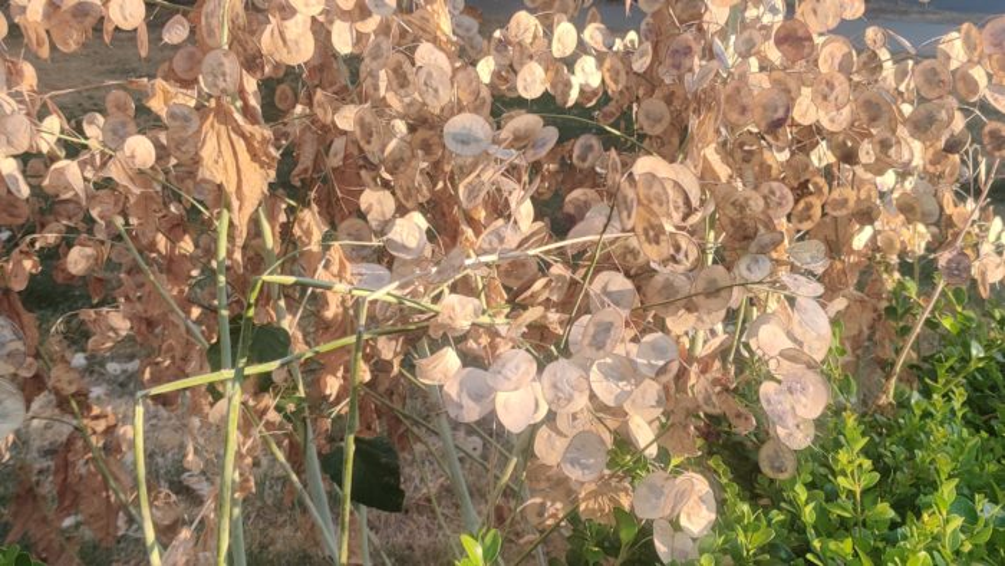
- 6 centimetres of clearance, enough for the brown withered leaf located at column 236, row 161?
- Yes.
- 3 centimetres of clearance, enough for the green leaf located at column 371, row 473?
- No.
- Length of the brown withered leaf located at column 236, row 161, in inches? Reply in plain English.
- In the real world, the longest dimension of the brown withered leaf located at column 236, row 161 is about 3.6 inches.
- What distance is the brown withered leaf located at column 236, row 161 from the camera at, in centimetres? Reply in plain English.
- Looking through the camera, the brown withered leaf located at column 236, row 161 is about 94.5 centimetres away.
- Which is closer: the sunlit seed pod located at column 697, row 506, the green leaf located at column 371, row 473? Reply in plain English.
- Between the sunlit seed pod located at column 697, row 506 and the green leaf located at column 371, row 473, the one closer to the camera is the sunlit seed pod.
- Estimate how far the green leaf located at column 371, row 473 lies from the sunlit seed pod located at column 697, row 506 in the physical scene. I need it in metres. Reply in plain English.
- Between the sunlit seed pod located at column 697, row 506 and the green leaf located at column 371, row 473, the distance is 0.331 metres.
